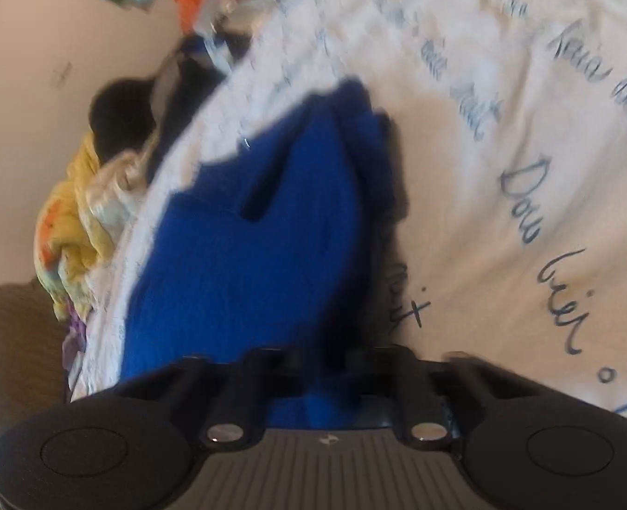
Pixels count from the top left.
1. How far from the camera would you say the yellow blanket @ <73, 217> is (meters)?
approximately 0.864 meters
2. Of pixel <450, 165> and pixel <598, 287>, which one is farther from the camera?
pixel <450, 165>
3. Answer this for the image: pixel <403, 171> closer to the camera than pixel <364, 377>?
no
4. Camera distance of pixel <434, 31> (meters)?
approximately 0.175 meters
